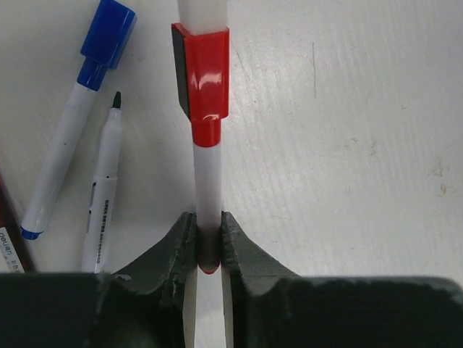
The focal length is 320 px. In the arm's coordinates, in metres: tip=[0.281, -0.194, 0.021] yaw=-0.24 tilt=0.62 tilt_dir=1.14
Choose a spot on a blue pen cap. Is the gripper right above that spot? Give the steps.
Blue pen cap: pixel (113, 19)
Going straight down, the gripper lands at: (209, 215)
Gap right in the image ≈ -0.035 m
Gap up in the image ≈ 0.082 m
Image right, in the arm's axes = (cos(yaw), sin(yaw)) = (cos(-0.24), sin(-0.24)) = (0.971, -0.238)
Image up, in the arm's axes = (-sin(yaw), cos(yaw)) = (0.238, 0.971)
Move = gap right × image right + gap up × image up = -0.035 × (0.971, -0.238) + 0.082 × (0.238, 0.971) = (-0.014, 0.088) m
New position = tip + move = (0.281, -0.194) + (-0.014, 0.088) = (0.267, -0.106) m
Length of the move = √((-0.014)² + 0.088²) = 0.089 m
Lined up (within 0.02 m)? 0.089 ≥ 0.02, so no
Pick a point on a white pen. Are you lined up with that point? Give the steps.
White pen: pixel (105, 175)
Going straight down, the gripper lands at: (209, 215)
Gap right in the image ≈ -0.046 m
Gap up in the image ≈ 0.023 m
Image right, in the arm's axes = (cos(yaw), sin(yaw)) = (cos(-0.24), sin(-0.24)) = (0.971, -0.238)
Image up, in the arm's axes = (-sin(yaw), cos(yaw)) = (0.238, 0.971)
Move = gap right × image right + gap up × image up = -0.046 × (0.971, -0.238) + 0.023 × (0.238, 0.971) = (-0.039, 0.033) m
New position = tip + move = (0.281, -0.194) + (-0.039, 0.033) = (0.242, -0.161) m
Length of the move = √((-0.039)² + 0.033²) = 0.051 m
Lined up (within 0.02 m)? 0.051 ≥ 0.02, so no
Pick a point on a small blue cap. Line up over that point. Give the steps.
Small blue cap: pixel (31, 235)
Going straight down, the gripper lands at: (209, 215)
Gap right in the image ≈ -0.079 m
Gap up in the image ≈ -0.003 m
Image right, in the arm's axes = (cos(yaw), sin(yaw)) = (cos(-0.24), sin(-0.24)) = (0.971, -0.238)
Image up, in the arm's axes = (-sin(yaw), cos(yaw)) = (0.238, 0.971)
Move = gap right × image right + gap up × image up = -0.079 × (0.971, -0.238) + (-0.003) × (0.238, 0.971) = (-0.077, 0.016) m
New position = tip + move = (0.281, -0.194) + (-0.077, 0.016) = (0.204, -0.178) m
Length of the move = √((-0.077)² + 0.016²) = 0.079 m
Already lined up (within 0.02 m)? 0.079 ≥ 0.02, so no
